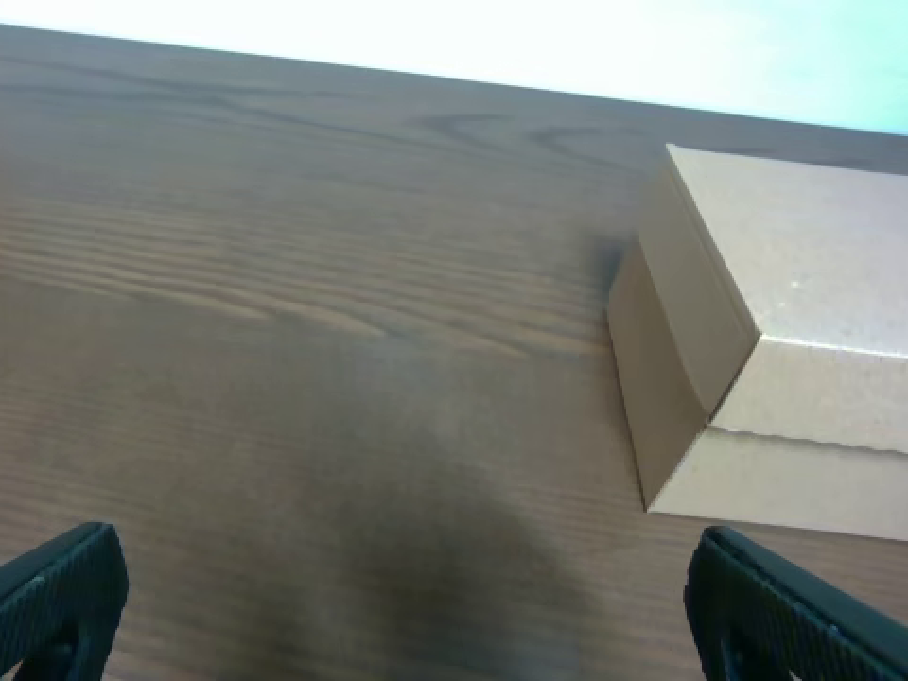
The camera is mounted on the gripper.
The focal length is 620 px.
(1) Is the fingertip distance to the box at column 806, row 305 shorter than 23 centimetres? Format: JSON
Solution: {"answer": true}
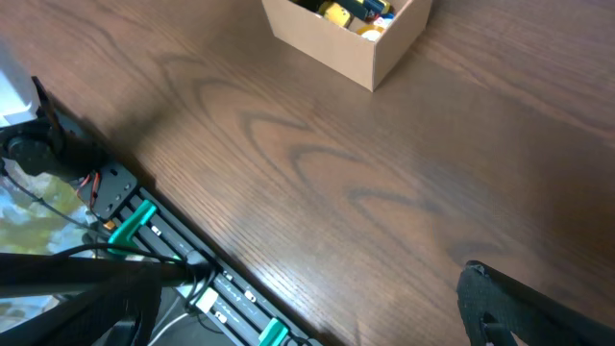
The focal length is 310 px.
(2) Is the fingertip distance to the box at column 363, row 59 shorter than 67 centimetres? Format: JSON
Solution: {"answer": true}
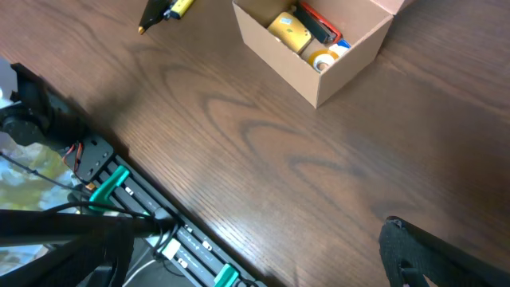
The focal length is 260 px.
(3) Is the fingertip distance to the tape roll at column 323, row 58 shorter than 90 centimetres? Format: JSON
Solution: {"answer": true}
